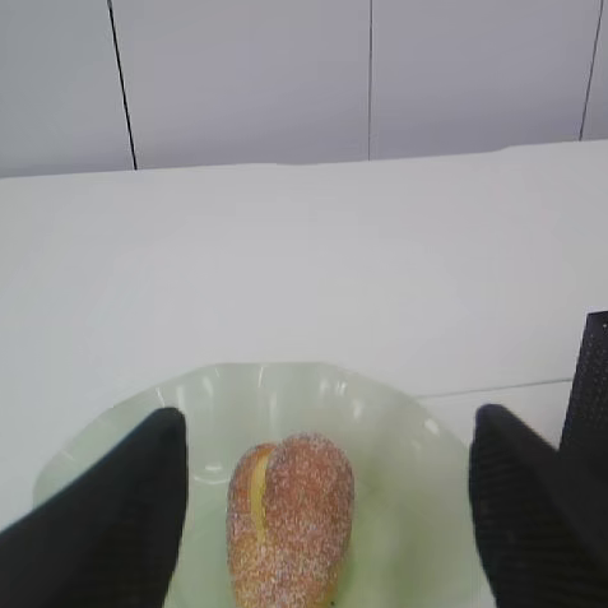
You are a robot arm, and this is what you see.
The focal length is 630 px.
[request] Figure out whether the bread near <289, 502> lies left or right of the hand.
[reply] Left.
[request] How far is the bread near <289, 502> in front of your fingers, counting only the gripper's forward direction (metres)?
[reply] 0.131 metres from the fingertips.
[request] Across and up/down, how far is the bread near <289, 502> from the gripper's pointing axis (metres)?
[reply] It's 0.016 metres to the left and 0.123 metres down.
